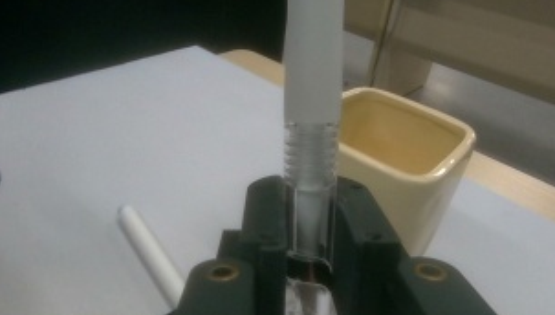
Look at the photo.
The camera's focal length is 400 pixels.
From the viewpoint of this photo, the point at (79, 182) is 33.2 centimetres away.
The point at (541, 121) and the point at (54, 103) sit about 230.2 centimetres from each other.
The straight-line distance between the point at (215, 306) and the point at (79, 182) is 31.5 centimetres.
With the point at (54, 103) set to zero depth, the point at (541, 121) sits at 164.8 centimetres.
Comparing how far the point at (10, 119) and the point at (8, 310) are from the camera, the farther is the point at (10, 119).
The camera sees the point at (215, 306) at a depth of 5.9 centimetres.
